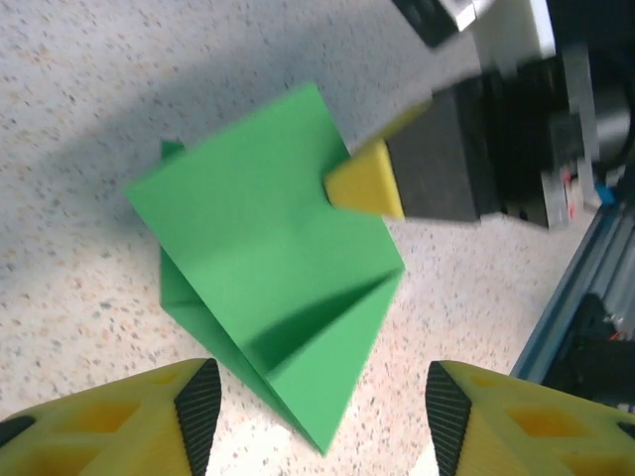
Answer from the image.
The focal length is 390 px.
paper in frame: Yep.
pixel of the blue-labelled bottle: No blue-labelled bottle in this image.
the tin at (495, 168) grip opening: No tin in view.
